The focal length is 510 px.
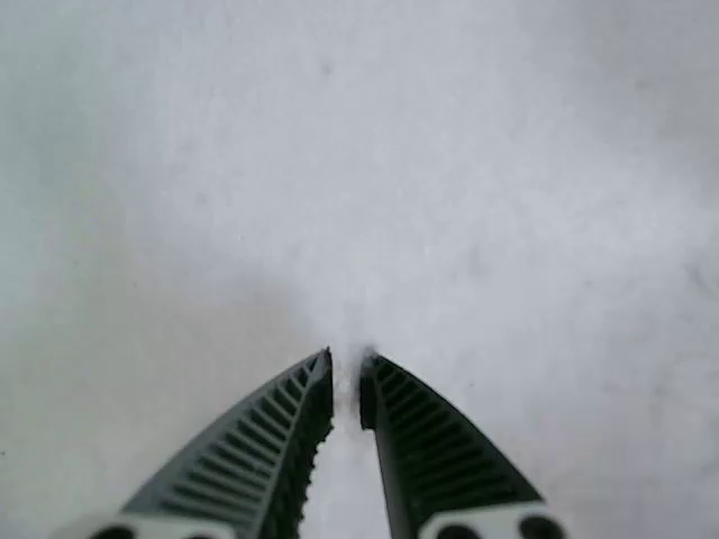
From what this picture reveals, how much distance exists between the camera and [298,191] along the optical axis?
6.57 inches

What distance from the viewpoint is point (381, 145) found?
0.553 ft

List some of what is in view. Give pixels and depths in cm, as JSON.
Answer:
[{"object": "worktop", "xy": [449, 168], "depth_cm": 16.7}]

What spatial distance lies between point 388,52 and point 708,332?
0.138 meters

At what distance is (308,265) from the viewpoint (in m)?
0.163

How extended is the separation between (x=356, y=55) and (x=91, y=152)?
95 mm

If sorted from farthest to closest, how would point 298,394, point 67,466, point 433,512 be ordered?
point 67,466 → point 298,394 → point 433,512

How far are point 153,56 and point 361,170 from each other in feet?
0.273

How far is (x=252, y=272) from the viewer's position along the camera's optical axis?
0.163 metres

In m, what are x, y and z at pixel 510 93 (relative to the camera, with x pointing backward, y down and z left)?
(-0.170, -0.059, -0.051)

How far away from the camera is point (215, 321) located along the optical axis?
161 mm

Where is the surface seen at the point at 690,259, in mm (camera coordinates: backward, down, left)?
(-162, -3, -105)

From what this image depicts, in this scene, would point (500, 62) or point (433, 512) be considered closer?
point (433, 512)

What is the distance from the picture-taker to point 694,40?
0.566 ft

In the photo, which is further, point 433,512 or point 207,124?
point 207,124

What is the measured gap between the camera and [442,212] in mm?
165

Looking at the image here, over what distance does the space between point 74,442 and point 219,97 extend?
120mm

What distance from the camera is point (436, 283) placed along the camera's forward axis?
16.1 centimetres
